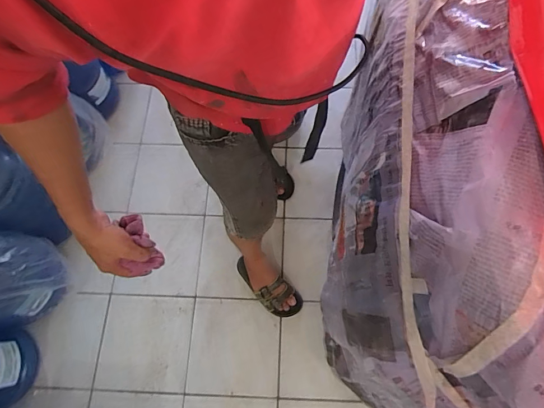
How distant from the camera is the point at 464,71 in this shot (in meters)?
0.445

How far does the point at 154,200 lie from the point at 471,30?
1.199m

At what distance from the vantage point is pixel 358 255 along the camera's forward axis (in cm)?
59.9

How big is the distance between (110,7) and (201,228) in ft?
3.766

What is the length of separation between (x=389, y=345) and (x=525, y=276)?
0.220 meters

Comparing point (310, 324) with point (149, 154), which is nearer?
point (310, 324)

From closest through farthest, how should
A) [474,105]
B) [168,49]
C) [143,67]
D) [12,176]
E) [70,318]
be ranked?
[143,67] < [168,49] < [474,105] < [12,176] < [70,318]

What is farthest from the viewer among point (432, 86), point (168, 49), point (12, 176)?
point (12, 176)

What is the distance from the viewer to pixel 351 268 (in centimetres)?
63.0

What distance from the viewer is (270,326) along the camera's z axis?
4.048ft

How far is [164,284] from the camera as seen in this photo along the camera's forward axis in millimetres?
1292

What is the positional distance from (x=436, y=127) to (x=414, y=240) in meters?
0.154

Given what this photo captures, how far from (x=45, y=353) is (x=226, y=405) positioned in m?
0.605

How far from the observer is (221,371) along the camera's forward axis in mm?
1187

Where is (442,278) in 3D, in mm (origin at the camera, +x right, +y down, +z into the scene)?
(192, 83, 405)

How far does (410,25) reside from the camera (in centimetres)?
54.9

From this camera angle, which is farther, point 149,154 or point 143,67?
point 149,154

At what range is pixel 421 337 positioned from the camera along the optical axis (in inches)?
18.80

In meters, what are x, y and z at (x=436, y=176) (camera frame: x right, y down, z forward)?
(0.204, -0.034, 0.442)

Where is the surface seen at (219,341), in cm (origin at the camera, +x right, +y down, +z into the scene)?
(-16.9, 45.0, 122.1)

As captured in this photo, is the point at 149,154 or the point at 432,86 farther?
the point at 149,154

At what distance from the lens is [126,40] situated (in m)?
0.268

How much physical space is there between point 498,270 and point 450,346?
128 millimetres
